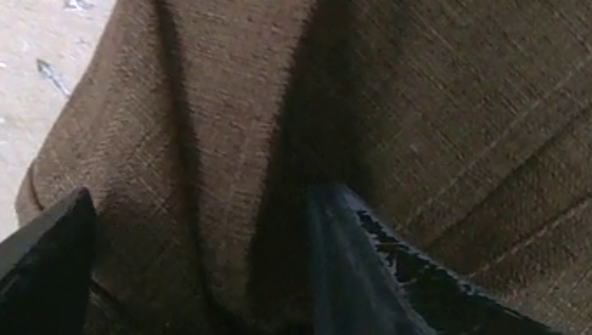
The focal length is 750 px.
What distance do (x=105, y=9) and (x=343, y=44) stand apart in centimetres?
6.4

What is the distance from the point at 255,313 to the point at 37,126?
3.21 inches

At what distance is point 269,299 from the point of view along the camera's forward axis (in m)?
0.163

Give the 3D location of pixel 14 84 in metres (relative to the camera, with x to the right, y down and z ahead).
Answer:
(-0.075, -0.022, 0.195)

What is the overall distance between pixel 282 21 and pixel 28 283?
0.239 ft

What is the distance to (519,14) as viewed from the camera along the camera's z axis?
0.508 ft

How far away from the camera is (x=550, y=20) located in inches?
6.07

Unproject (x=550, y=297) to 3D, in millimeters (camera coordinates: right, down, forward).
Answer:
(54, 27, 168)

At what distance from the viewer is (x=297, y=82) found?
0.160 metres

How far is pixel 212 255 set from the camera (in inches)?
6.21

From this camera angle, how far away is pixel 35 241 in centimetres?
11.1

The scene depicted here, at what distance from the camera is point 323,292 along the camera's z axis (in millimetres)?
142

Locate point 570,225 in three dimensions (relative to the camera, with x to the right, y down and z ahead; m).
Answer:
(0.057, 0.012, 0.164)

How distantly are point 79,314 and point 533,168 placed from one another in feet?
0.317

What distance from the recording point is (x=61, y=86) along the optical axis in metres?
0.192

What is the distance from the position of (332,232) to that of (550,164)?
6.0 centimetres

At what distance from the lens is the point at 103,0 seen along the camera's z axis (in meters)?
0.183

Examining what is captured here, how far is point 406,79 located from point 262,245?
47 mm
